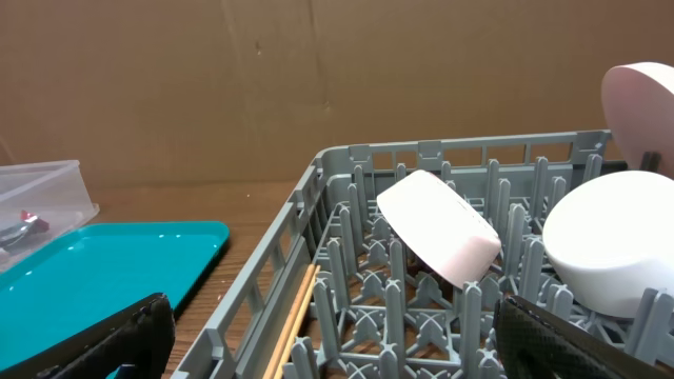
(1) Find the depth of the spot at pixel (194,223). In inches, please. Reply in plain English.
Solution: The range from the camera to the spot at pixel (194,223) is 20.5 inches.
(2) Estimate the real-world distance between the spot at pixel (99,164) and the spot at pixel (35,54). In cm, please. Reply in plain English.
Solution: Taking depth into account, the spot at pixel (99,164) and the spot at pixel (35,54) are 23.6 centimetres apart.
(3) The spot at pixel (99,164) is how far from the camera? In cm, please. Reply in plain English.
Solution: The camera sees the spot at pixel (99,164) at a depth of 74.8 centimetres.
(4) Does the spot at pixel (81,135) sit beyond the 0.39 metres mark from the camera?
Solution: yes
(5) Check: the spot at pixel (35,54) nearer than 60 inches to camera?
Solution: yes
